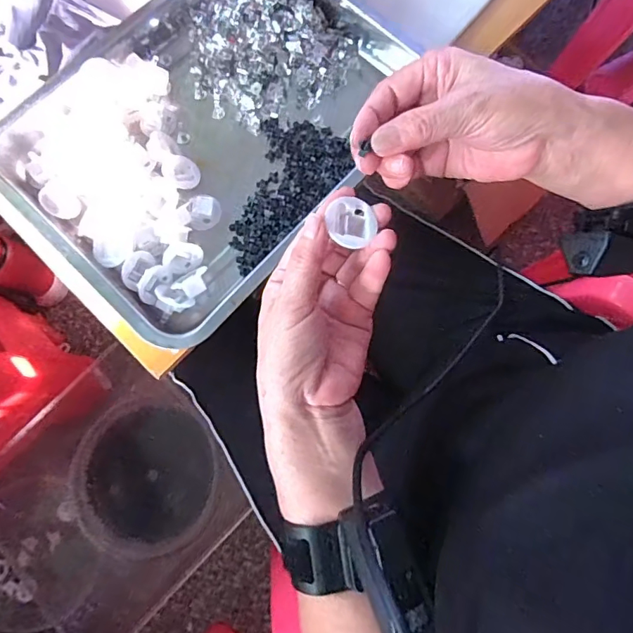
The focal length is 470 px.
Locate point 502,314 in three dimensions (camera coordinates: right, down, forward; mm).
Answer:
(191, -4, 484)

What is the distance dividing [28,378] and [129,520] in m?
0.34

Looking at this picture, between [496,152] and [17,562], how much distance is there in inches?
43.48

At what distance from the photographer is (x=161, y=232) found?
40.8cm

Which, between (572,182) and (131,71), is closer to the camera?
(572,182)

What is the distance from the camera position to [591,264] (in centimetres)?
32.3

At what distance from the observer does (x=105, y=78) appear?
41.7 centimetres

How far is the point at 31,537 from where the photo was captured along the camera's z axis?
93.1 cm

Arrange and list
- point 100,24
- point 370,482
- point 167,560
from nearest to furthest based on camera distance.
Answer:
point 370,482 → point 100,24 → point 167,560

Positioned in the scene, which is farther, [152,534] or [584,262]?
[152,534]

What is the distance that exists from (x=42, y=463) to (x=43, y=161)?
68.3 cm

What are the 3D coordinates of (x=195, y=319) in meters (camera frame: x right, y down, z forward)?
(-0.107, 0.001, 0.411)

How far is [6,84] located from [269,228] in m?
0.28

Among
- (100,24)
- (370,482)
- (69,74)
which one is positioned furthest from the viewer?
(100,24)

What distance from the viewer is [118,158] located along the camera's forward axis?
425 mm

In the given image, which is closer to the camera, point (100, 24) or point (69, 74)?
point (69, 74)

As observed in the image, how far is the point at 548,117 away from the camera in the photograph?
0.861ft

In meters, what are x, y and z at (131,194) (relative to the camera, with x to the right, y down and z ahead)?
(-0.170, -0.113, 0.416)

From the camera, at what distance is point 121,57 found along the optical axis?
422 millimetres

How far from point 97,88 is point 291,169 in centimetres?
19.8

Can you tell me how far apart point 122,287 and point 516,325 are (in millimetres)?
377

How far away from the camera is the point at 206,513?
2.981 feet

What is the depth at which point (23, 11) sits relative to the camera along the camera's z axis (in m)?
0.43
